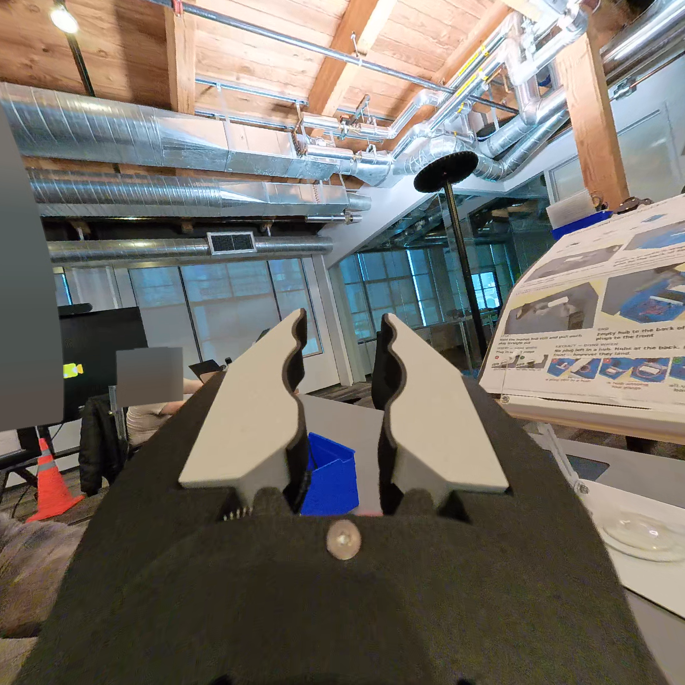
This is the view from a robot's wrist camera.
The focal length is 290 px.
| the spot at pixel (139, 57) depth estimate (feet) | 7 |
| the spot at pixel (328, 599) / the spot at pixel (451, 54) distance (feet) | 14 |
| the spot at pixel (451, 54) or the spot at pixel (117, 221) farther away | spot at pixel (117, 221) |
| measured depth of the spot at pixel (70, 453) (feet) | 9 |
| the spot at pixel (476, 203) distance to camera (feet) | 14 |
